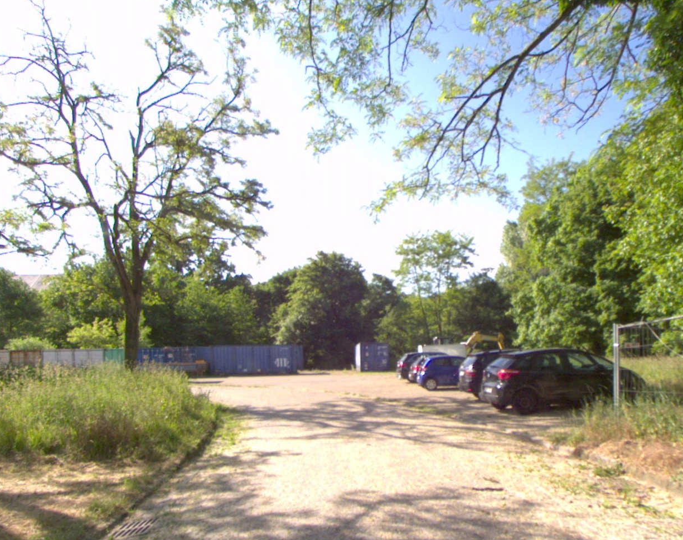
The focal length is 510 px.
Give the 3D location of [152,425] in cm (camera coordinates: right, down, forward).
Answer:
(-329, 276, 884)

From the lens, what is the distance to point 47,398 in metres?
8.98

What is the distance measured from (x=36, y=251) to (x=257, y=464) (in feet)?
24.3

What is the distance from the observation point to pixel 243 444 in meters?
10.0

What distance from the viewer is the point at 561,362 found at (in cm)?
1232

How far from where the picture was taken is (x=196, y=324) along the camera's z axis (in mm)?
64398

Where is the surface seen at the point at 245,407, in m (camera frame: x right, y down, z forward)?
(-3.34, 4.86, 17.60)

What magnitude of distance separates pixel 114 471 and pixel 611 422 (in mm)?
7592

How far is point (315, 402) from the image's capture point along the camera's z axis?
1835cm

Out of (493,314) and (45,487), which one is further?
(493,314)

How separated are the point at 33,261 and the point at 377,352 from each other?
33.5 m

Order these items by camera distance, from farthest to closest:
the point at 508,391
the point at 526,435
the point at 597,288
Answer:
the point at 597,288
the point at 508,391
the point at 526,435

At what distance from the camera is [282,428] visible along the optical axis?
39.3 ft

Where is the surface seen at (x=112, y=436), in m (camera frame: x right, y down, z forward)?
(-3.72, 2.75, 8.28)

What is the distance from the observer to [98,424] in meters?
8.52

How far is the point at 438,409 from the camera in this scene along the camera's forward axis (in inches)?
580

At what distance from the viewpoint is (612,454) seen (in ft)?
21.5

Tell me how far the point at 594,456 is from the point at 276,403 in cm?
1350

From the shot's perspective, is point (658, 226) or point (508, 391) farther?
point (658, 226)

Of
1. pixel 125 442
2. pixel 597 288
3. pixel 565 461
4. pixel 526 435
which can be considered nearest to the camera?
pixel 565 461

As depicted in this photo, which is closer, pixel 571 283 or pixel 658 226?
pixel 658 226

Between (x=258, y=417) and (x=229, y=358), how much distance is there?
29844 mm

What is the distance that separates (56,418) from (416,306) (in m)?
50.8
